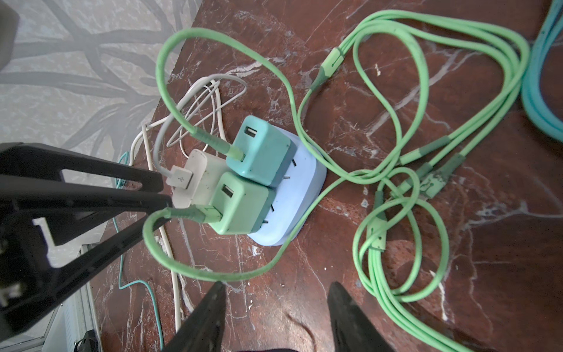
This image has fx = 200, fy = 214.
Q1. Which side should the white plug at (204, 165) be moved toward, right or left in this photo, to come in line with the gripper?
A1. Right.

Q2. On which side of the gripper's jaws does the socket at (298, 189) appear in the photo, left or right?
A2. Right.

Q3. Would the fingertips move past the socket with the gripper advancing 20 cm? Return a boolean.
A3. True

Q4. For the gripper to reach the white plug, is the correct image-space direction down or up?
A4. Up.

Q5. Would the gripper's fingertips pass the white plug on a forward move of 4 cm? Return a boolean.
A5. False

